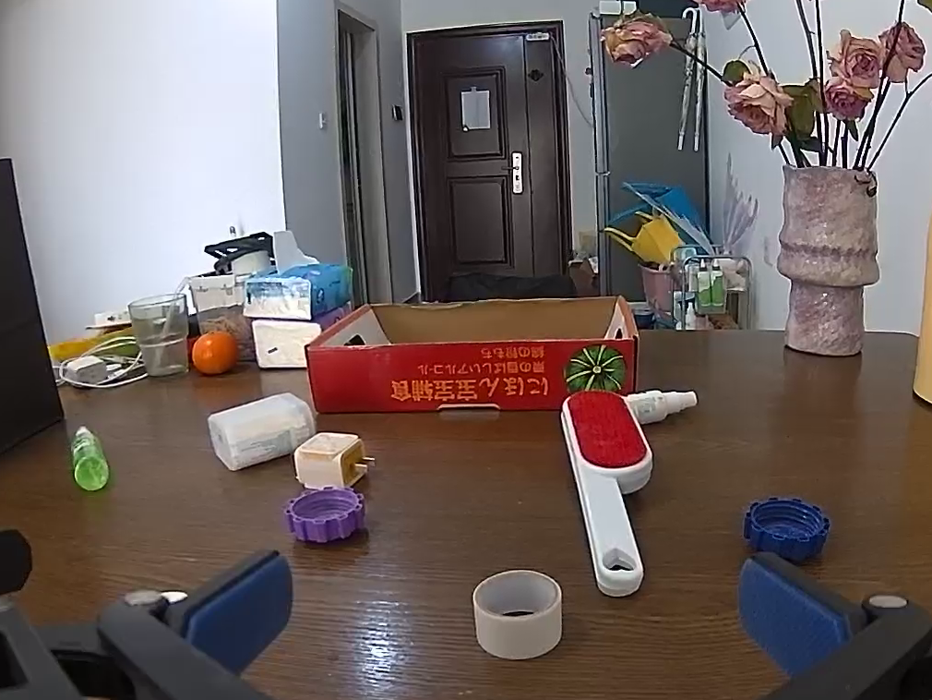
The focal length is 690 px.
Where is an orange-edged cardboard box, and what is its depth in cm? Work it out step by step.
Pixel: (493, 351)
Opposite edges: (308, 362), (636, 351)
Span in the image = sqrt((636 - 308)^2 + (362 - 351)^2) = 328 px
True span ≈ 32.6 cm
Depth = focal length * true span / span in the image = 690 * 32.6 / 328 = 68.6 cm
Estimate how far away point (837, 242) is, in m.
0.77
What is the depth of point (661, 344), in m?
0.90
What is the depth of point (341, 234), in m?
3.80
